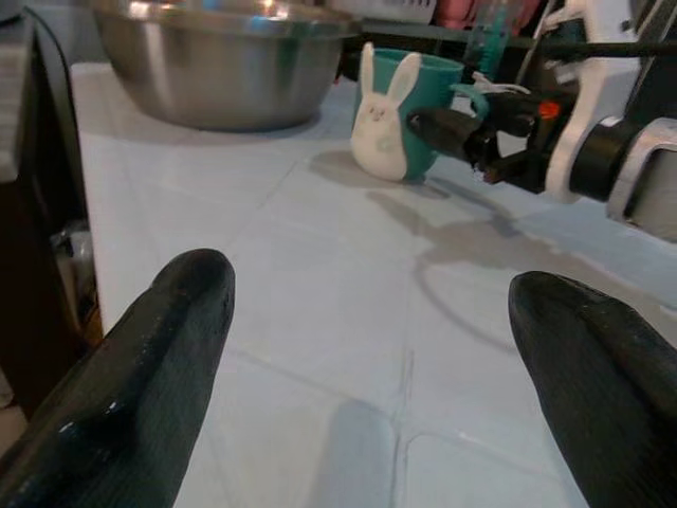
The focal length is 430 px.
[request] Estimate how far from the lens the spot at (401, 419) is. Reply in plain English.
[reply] The range from the camera to the spot at (401, 419) is 6.6 inches.
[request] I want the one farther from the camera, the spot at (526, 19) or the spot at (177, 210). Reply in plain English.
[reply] From the camera's viewpoint, the farther of the spot at (526, 19) and the spot at (177, 210) is the spot at (526, 19).
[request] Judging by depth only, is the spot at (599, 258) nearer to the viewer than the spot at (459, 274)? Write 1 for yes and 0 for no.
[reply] 0
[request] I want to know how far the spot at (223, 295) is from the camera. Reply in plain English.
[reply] The range from the camera to the spot at (223, 295) is 3.7 inches.
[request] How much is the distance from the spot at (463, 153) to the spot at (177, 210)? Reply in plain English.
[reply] From the spot at (463, 153) to the spot at (177, 210) it is 7.6 inches.
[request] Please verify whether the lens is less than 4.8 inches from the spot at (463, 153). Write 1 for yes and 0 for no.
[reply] 0
